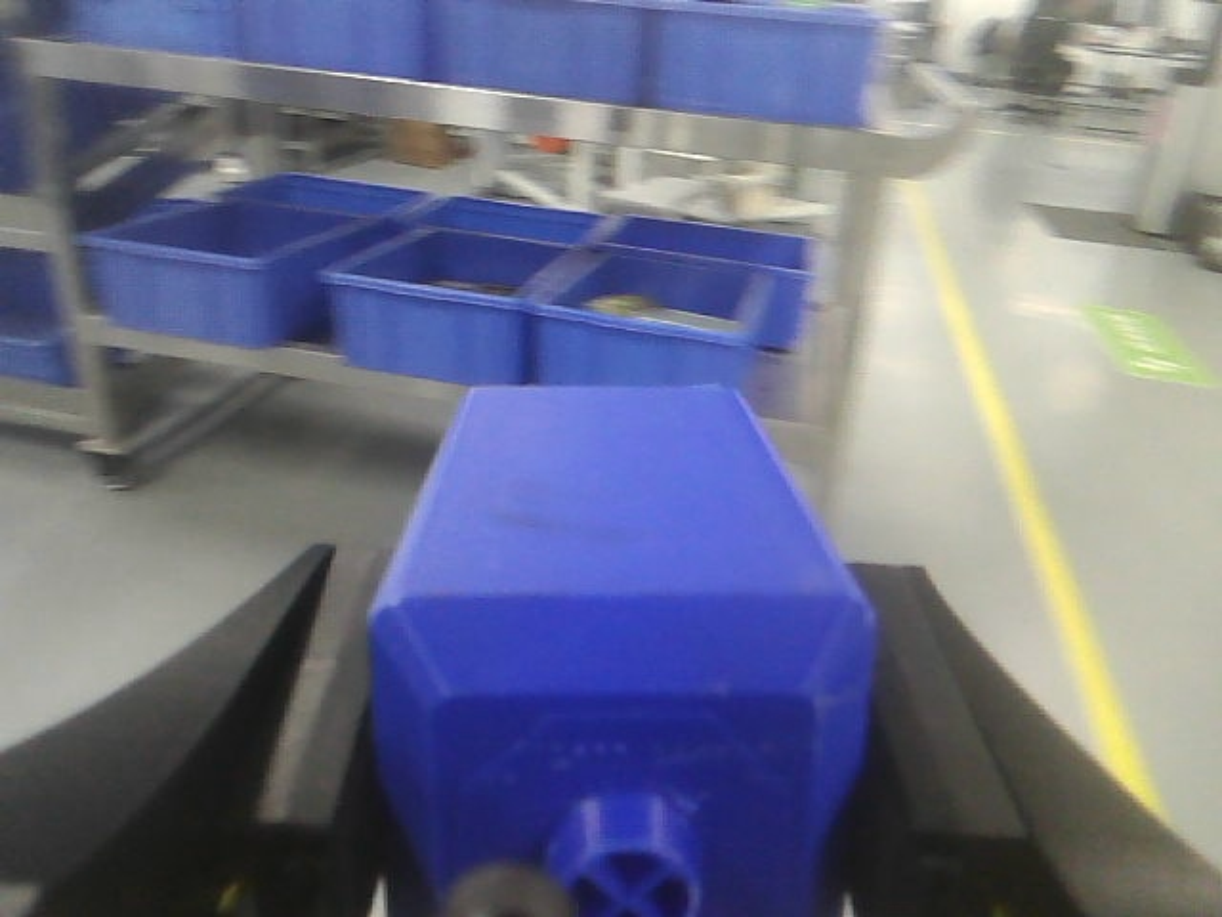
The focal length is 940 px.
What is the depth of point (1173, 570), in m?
2.005
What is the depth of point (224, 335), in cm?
175.2
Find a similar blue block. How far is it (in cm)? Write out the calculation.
Pixel: (621, 629)
Opposite edges: (371, 652), (871, 652)
Span in the image = 871 - 371 = 500 px
Actual span: about 4.4 cm
Depth = focal length * actual span / span in the image = 940 * 4.4 / 500 = 8.3 cm
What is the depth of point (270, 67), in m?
1.541
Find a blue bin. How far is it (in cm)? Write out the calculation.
Pixel: (766, 62)
Opposite edges: (655, 55), (872, 67)
Span in the image = sqrt((872 - 655)^2 + (67 - 55)^2) = 217 px
Actual span: about 30.9 cm
Depth = focal length * actual span / span in the image = 940 * 30.9 / 217 = 133.9 cm
